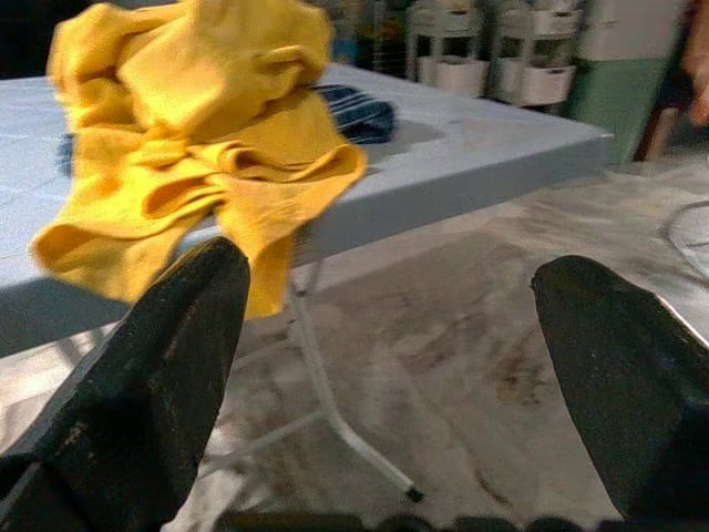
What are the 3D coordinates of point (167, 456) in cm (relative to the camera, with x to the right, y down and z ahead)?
(-2.6, 2.7, 6.2)

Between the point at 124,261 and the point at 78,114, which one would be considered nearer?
the point at 124,261

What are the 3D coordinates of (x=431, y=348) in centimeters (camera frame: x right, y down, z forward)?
(19.4, 21.7, 112.2)

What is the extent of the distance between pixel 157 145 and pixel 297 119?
104mm

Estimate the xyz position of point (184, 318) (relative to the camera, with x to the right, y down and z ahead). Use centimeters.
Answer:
(-2.6, 0.8, 6.6)

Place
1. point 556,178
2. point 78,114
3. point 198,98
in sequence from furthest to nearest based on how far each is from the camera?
point 556,178
point 78,114
point 198,98

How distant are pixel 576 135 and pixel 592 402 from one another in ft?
1.357

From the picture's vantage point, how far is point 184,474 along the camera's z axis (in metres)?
0.069

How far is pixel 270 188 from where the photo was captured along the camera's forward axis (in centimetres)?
26.1

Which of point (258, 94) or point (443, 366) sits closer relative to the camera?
point (258, 94)

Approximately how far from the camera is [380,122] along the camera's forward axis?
38.4cm

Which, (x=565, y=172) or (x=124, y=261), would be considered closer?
(x=124, y=261)

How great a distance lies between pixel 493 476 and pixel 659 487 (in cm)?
91.7

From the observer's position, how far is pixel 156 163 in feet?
0.966

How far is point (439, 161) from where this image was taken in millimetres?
347

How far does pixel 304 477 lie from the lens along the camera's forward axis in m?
0.865

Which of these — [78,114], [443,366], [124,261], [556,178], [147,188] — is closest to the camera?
[124,261]

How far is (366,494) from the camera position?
0.841 metres

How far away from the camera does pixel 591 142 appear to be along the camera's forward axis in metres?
0.421

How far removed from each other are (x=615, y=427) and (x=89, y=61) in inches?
15.00

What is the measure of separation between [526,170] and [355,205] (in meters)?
0.184

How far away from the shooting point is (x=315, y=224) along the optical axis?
266mm

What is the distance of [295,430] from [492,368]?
1.604 feet
